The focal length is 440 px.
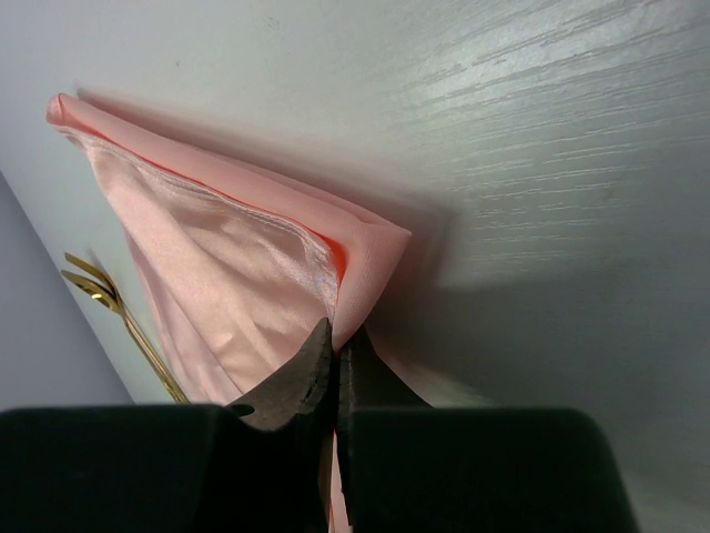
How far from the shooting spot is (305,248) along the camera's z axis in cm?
14.3

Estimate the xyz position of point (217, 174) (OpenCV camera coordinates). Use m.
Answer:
(-0.051, -0.035, 0.161)

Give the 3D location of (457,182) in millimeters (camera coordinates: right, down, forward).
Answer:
(23, -20, 101)

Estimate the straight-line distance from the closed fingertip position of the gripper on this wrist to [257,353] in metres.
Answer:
0.08

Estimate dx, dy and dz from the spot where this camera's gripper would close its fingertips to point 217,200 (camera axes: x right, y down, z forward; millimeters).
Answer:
(-48, -46, 19)

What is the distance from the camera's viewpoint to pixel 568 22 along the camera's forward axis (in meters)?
0.07

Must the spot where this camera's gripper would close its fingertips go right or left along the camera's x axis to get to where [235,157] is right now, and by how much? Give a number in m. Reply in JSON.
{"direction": "left", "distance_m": 0.041}

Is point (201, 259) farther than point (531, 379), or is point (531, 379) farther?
point (201, 259)

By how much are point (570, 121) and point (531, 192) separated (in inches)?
0.62

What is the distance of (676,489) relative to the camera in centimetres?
9.6

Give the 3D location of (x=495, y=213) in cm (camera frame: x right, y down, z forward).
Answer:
(3.1, -1.2, 9.7)

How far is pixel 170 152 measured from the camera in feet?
0.59

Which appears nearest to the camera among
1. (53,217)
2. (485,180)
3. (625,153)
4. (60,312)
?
(625,153)

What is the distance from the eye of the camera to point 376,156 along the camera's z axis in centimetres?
11.5

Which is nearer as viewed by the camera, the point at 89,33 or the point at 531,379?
the point at 531,379

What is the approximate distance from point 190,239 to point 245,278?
0.04 meters

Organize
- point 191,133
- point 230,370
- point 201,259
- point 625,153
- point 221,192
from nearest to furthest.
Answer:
point 625,153 → point 221,192 → point 191,133 → point 201,259 → point 230,370

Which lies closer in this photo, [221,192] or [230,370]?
[221,192]

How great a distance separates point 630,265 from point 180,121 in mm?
176

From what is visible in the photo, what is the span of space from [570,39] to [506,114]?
17mm

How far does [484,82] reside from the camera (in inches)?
3.39

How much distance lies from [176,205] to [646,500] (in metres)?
0.20

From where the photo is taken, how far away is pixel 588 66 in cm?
7.2

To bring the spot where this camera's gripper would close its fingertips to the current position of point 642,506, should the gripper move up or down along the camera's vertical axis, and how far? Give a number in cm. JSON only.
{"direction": "down", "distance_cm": 3.8}

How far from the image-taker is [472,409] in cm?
3.4

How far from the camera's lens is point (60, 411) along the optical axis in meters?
0.03

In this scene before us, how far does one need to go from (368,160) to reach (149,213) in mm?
149
